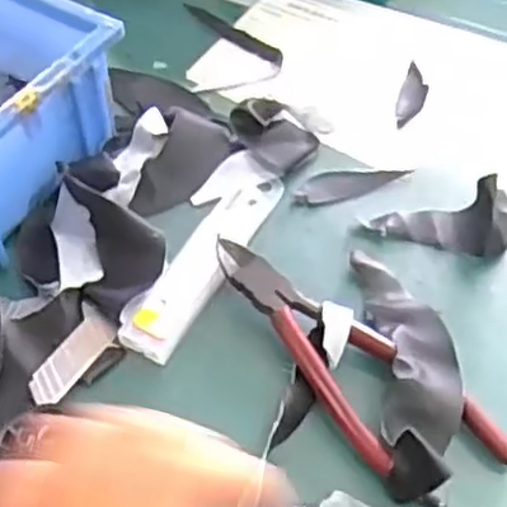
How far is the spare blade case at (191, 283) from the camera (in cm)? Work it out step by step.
Edges: (272, 179), (145, 357)
Real span ≈ 10.8 cm
Span in the image = √((272 − 145)² + (357 − 179)²) = 219 px
Focal length ≈ 800 px
Distance from the camera = focal length × real span / span in the image = 800 × 10.8 / 219 = 39.5 cm
